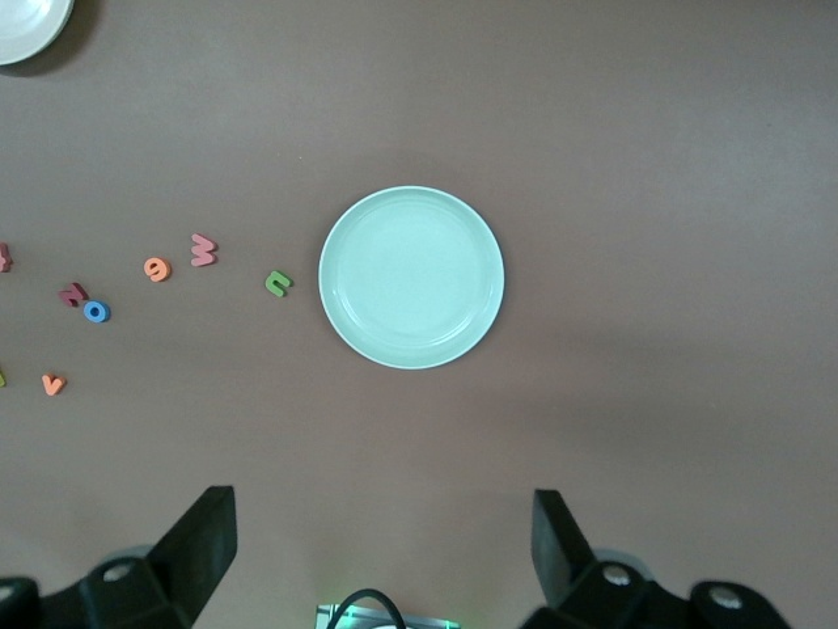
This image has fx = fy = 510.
wrist-cam TCP alignment to the blue plate located at x=411, y=262 = right: 3 millimetres and up: 73 millimetres
distance from camera to the blue plate located at x=411, y=262 = 559 millimetres
